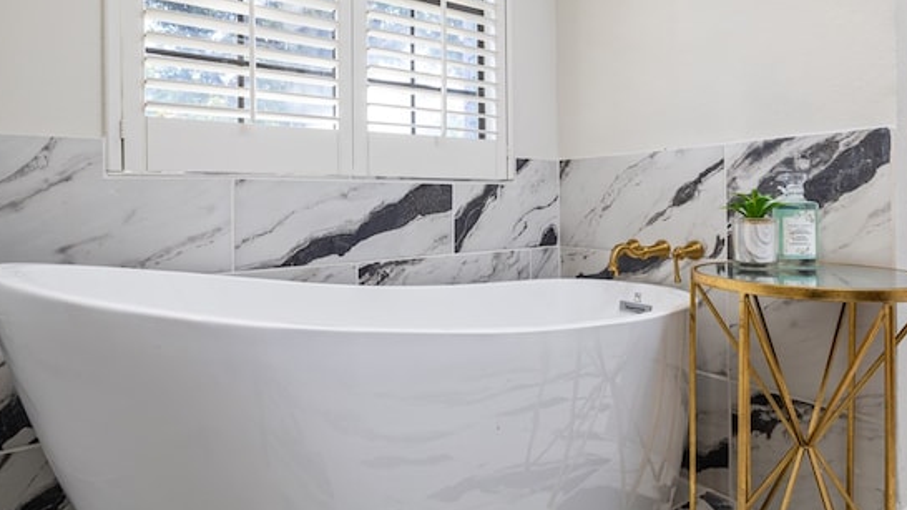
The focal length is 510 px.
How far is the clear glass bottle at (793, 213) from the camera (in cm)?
112.8
